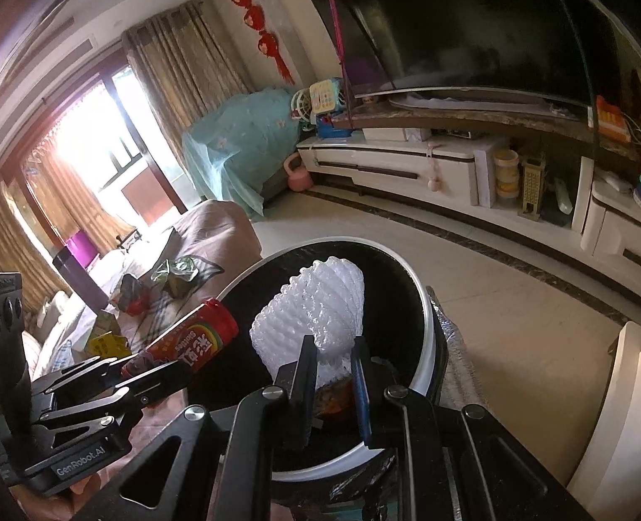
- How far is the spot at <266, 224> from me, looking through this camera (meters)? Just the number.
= 1.554
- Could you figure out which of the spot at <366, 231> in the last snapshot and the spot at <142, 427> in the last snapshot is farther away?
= spot at <366, 231> in the last snapshot
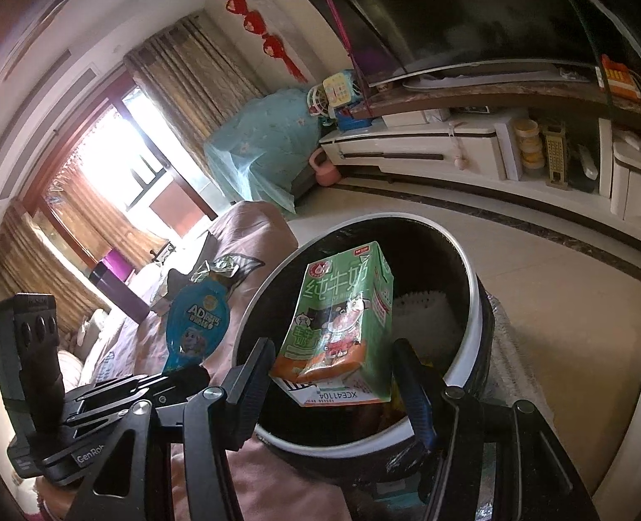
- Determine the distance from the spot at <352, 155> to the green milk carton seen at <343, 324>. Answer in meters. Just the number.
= 1.447
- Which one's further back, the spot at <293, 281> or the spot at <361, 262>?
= spot at <293, 281>
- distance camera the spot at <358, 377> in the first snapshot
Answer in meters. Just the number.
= 0.085
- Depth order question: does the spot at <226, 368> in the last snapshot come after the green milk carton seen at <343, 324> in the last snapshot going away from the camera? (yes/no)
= Yes.
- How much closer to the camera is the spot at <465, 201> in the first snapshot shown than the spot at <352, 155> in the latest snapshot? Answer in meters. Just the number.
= 0.580
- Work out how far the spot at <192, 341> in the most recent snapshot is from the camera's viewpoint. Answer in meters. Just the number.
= 0.151
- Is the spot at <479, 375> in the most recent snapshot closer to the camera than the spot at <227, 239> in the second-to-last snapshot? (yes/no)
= Yes.
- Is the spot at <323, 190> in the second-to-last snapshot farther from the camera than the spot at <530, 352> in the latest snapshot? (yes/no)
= Yes.
